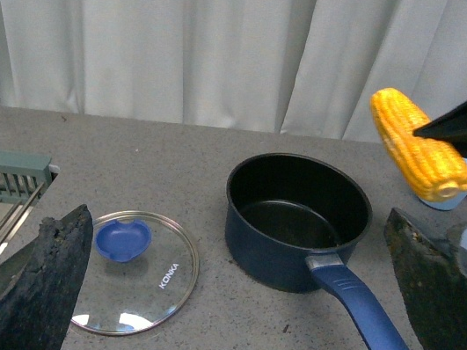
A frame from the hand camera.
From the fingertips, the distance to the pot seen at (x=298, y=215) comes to 428 mm.
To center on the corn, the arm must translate right.
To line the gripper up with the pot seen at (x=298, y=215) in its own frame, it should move 126 mm to the right and 262 mm down.
